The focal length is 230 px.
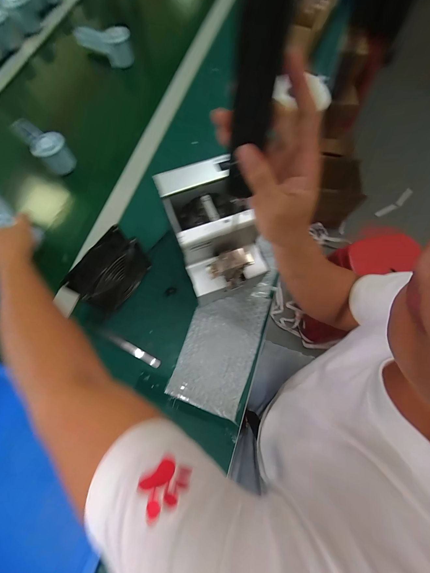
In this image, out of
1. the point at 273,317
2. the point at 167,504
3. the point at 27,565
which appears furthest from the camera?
the point at 273,317

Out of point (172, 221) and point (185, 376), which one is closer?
point (172, 221)

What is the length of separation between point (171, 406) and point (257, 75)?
1.456ft

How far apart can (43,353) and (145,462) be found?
0.489ft

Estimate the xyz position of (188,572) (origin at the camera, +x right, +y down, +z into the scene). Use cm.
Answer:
(-1.3, 14.0, 10.8)

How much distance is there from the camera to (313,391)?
0.915ft

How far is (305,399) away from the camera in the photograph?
0.28 metres

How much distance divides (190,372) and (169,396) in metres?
0.05

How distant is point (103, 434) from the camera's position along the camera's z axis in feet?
0.62

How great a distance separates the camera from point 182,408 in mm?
373

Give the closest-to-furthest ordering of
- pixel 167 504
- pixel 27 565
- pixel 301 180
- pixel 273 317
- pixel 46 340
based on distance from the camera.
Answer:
1. pixel 167 504
2. pixel 301 180
3. pixel 46 340
4. pixel 27 565
5. pixel 273 317

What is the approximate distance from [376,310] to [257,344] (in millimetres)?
183

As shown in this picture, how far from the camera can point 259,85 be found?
0.817 ft

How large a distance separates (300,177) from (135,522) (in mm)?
276

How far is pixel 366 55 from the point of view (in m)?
1.07

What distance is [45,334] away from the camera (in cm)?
24.6

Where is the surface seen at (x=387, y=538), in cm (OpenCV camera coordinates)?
(8.4, 12.4, 11.2)

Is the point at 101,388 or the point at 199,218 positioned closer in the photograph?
the point at 101,388

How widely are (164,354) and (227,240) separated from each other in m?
0.22

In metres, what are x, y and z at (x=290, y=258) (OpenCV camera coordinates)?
(0.088, -0.032, 0.273)

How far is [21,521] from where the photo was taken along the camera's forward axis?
35.4 cm

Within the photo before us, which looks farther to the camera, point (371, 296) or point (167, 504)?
point (371, 296)

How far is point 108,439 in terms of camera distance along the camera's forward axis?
190 millimetres
